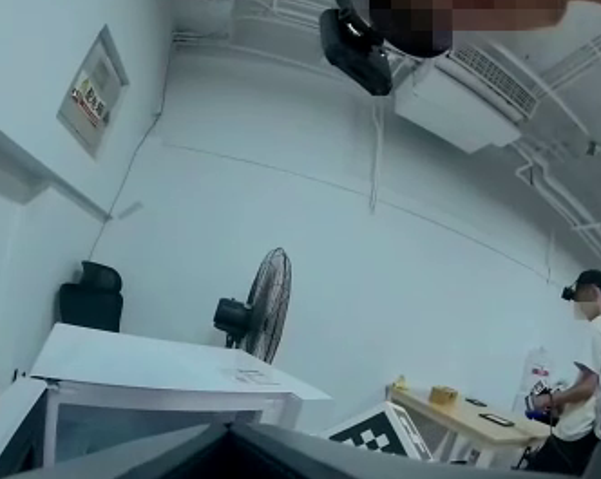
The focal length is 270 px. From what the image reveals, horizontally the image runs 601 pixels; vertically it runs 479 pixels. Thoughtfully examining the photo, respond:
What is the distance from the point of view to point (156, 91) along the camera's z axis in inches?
69.66

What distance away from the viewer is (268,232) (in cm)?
190.9

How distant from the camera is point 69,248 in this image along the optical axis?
110.1 centimetres

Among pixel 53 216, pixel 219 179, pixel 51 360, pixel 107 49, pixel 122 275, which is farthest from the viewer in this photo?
pixel 219 179

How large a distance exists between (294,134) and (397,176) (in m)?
0.901

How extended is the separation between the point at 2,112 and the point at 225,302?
116.8 cm

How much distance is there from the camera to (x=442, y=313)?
2267mm

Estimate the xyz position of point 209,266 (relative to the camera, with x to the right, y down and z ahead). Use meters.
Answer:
(-0.597, 0.170, 1.734)

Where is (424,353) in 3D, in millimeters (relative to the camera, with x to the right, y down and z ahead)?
(1067, 892, 2157)

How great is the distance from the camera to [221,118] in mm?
1967

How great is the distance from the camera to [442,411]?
148.4 cm

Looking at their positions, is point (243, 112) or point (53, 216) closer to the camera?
point (53, 216)

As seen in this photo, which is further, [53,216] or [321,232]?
[321,232]

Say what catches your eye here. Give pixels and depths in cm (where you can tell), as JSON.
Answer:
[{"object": "fan", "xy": [261, 295]}, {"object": "person", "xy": [589, 362]}, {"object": "microwave", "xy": [162, 380], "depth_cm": 27.3}]

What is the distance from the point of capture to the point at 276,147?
204.9 centimetres

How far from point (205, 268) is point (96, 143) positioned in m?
1.008

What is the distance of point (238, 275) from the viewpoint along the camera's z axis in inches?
70.25

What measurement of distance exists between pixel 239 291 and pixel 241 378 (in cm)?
142.5
